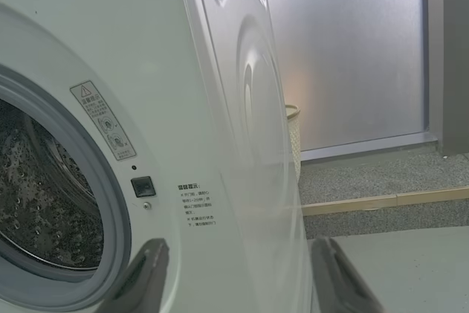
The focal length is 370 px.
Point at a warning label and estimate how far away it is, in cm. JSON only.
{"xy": [84, 91], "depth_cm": 33.3}
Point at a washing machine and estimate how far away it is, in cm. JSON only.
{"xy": [24, 105], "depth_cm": 34.7}
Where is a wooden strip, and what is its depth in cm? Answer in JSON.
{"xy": [378, 201], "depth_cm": 90.3}
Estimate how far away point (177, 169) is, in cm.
32.7
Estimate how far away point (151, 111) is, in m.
0.309
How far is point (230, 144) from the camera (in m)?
0.336
